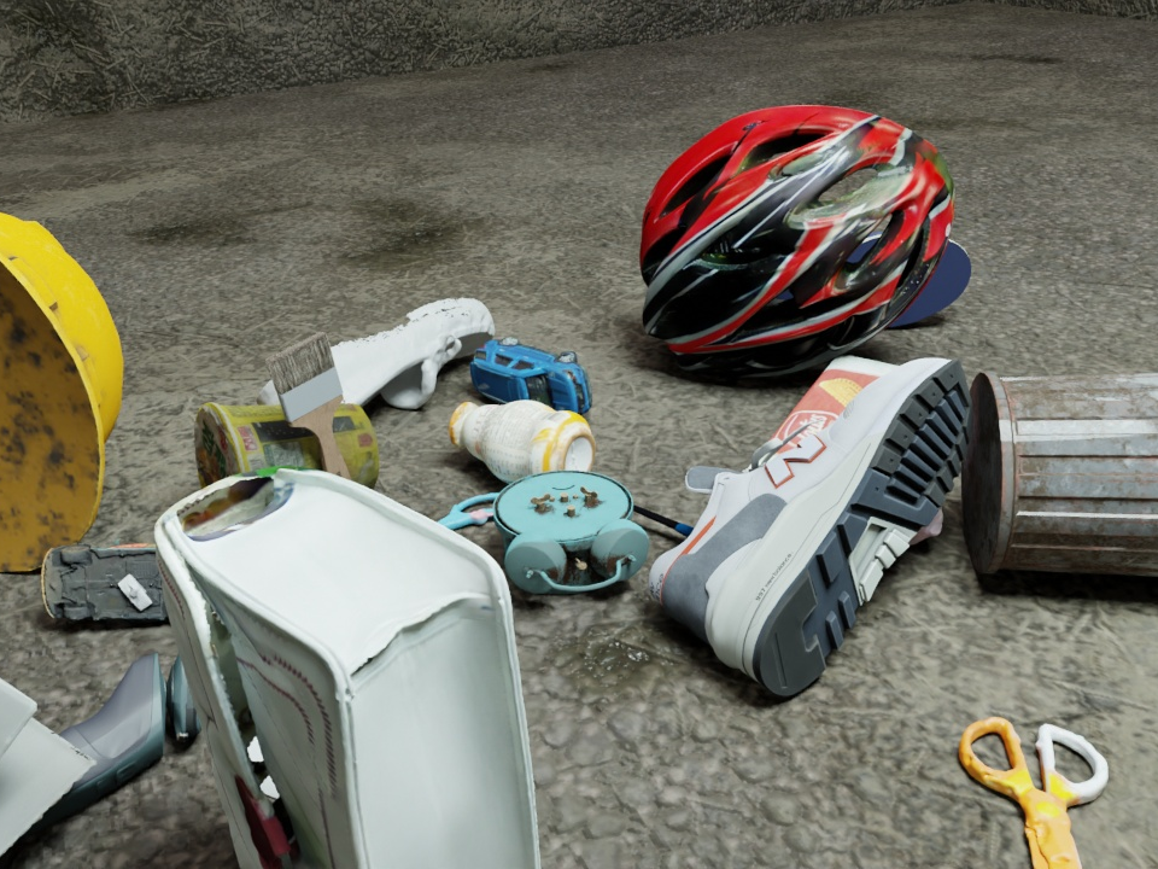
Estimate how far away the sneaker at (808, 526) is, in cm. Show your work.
Edge pixels: (957, 361), (715, 654)
Real span across the line of sight ≈ 22.5 cm
Span in pixels = sqrt((957 - 715)^2 + (654 - 361)^2) = 380 px
Focal length ≈ 1110 px
Depth = focal length * real span / span in pixels = 1110 * 22.5 / 380 = 65.7 cm
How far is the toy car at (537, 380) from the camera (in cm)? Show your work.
Edge pixels: (469, 365), (589, 382)
Real span across the line of sight ≈ 9.9 cm
Span in pixels = sqrt((589 - 469)^2 + (382 - 365)^2) = 121 px
Depth = focal length * real span / span in pixels = 1110 * 9.9 / 121 = 90.8 cm
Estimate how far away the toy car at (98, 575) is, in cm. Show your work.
Edge pixels: (41, 584), (162, 584)
Real span across the line of sight ≈ 7.6 cm
Span in pixels = 162 - 41 = 121 px
Depth = focal length * real span / span in pixels = 1110 * 7.6 / 121 = 69.7 cm
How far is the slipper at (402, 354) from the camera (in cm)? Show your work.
Edge pixels: (342, 391), (494, 323)
Real span across the line of sight ≈ 13.9 cm
Span in pixels = sqrt((494 - 342)^2 + (391 - 323)^2) = 167 px
Depth = focal length * real span / span in pixels = 1110 * 13.9 / 167 = 92.4 cm
